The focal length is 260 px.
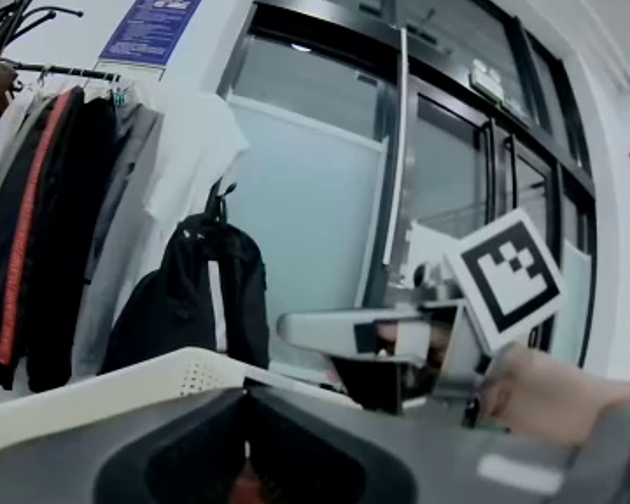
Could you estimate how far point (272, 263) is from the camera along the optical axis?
118.9 centimetres

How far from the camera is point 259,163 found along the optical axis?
1.200 m

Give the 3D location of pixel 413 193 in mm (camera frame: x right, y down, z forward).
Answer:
(537, -310, 1435)

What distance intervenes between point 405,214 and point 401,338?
4.320 ft

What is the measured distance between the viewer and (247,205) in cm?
116.7

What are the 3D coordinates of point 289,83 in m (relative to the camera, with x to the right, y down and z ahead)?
(-0.100, -0.942, 1.339)

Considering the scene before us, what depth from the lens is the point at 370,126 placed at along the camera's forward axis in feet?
4.864

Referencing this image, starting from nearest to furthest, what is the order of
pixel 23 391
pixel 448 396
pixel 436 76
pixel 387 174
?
pixel 448 396
pixel 23 391
pixel 387 174
pixel 436 76

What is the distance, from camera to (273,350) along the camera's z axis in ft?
3.834

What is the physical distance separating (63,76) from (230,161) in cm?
63.8

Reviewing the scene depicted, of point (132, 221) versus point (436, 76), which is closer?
point (132, 221)

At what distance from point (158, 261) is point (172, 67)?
0.748 m

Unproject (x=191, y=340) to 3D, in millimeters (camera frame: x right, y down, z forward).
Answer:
(-211, 159, 414)

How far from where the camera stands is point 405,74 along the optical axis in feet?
4.562

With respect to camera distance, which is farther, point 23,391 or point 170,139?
point 170,139

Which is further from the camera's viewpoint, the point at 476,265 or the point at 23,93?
the point at 23,93

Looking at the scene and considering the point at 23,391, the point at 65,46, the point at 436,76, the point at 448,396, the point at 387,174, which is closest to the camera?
the point at 448,396

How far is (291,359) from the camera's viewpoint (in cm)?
118.9

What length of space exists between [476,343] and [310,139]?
1.313 metres

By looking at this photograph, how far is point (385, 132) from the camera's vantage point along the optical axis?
1465 millimetres

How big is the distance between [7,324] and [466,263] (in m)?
0.694

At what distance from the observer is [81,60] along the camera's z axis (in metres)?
0.618

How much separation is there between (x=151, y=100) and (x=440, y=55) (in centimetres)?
188.1
